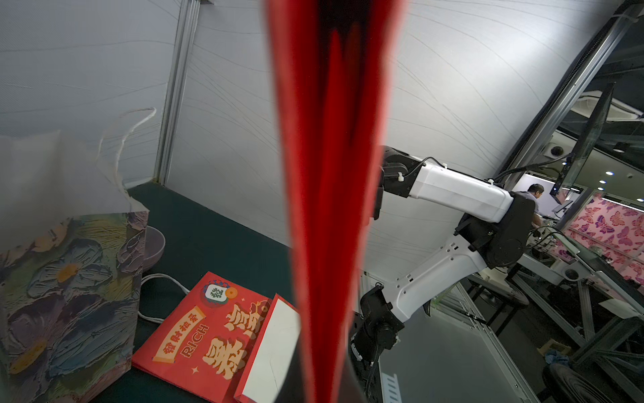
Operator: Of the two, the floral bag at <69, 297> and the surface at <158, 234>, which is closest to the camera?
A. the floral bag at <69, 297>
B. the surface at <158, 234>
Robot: A
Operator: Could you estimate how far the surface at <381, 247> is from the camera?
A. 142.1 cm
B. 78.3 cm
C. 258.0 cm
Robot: B
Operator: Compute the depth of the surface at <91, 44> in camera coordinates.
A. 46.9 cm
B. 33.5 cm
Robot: A
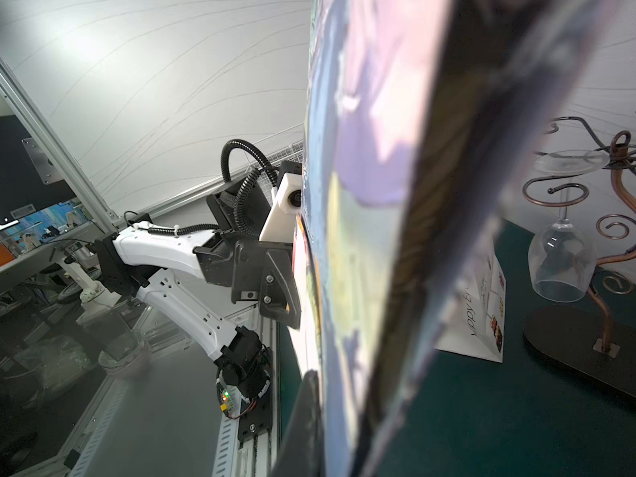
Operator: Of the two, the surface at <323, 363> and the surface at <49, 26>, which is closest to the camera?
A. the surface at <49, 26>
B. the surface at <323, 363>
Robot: B
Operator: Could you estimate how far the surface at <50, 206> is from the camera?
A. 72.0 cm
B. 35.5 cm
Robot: A
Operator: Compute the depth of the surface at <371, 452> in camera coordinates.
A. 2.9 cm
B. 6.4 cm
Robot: B
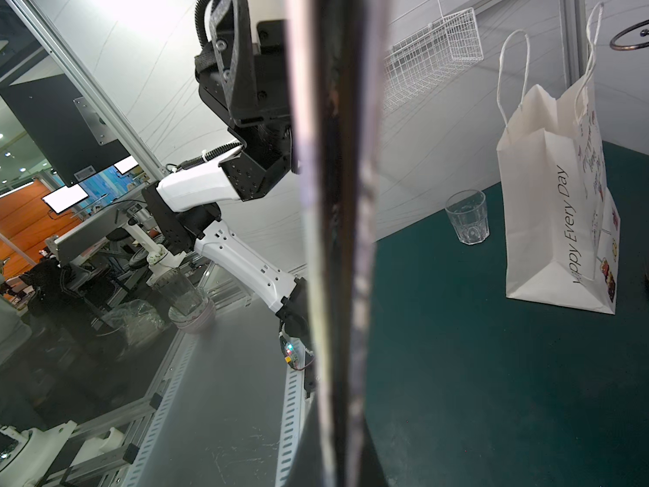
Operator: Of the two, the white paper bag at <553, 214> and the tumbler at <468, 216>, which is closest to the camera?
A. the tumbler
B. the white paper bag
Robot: B
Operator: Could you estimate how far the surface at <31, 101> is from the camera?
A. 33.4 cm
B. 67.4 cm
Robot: B
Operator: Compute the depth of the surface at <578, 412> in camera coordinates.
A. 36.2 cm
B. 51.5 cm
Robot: A
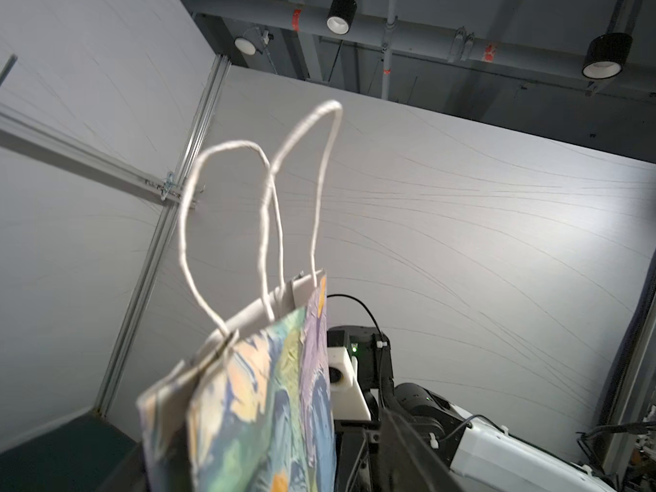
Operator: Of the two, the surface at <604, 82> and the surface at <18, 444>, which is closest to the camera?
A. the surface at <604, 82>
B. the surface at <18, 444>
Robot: B
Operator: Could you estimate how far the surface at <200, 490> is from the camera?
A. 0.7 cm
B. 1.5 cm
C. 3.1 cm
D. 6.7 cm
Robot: D
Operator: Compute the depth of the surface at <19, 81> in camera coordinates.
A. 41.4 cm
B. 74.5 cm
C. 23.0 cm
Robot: A
